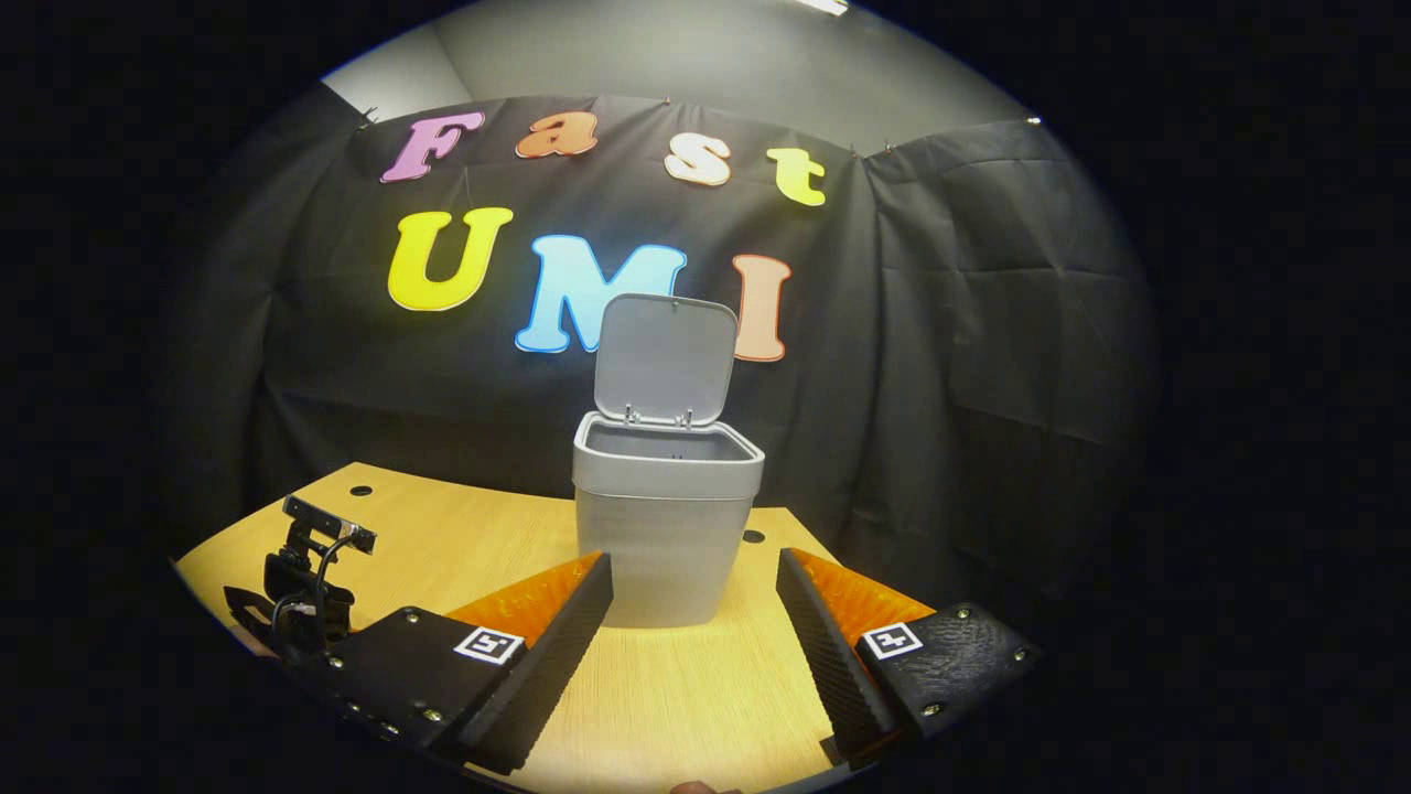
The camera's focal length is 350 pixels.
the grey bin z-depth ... 325 mm
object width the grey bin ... 192 mm
